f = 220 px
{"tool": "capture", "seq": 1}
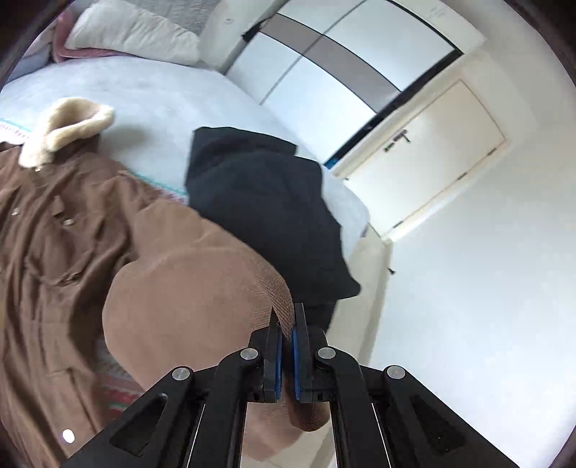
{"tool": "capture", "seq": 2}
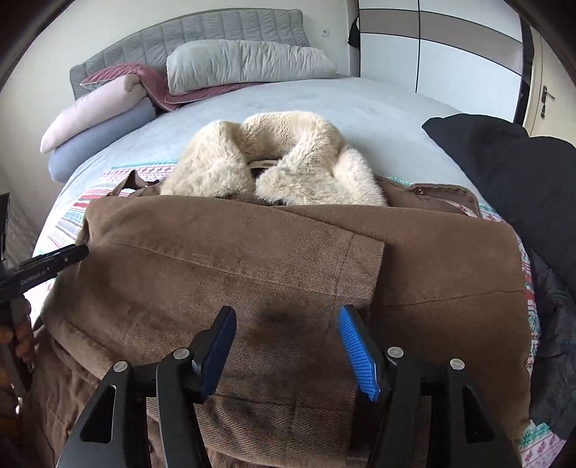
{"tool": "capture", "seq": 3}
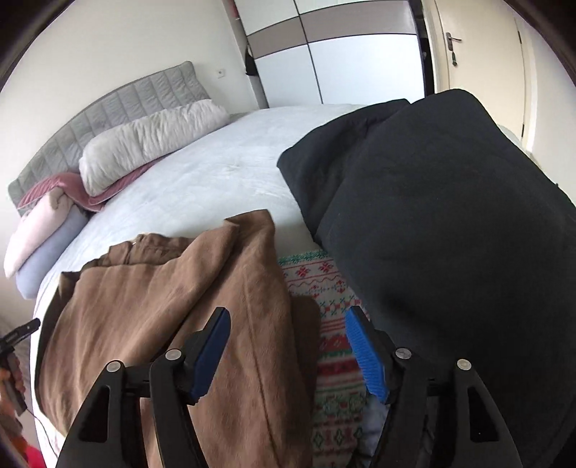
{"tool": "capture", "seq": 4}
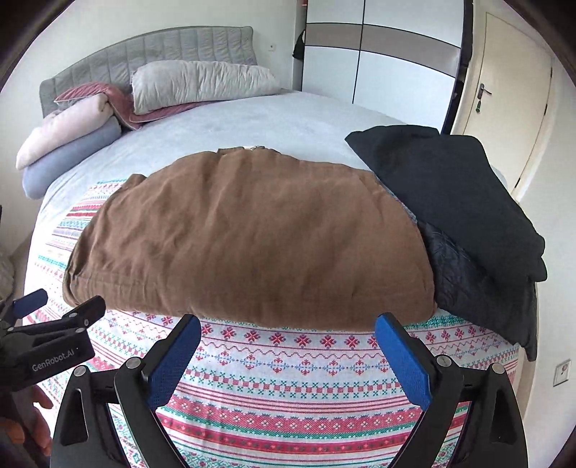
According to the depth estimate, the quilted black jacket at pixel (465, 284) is 23.4 centimeters from the camera.
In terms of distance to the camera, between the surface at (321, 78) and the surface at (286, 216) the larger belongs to the surface at (321, 78).
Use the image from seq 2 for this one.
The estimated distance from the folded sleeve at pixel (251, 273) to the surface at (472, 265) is 16.9 centimeters.
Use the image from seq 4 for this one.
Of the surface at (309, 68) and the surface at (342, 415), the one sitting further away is the surface at (309, 68).
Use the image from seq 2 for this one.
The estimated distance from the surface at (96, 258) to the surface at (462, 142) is 53.7 centimeters.
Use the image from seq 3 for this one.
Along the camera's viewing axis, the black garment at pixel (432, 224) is 14.7 centimeters out.
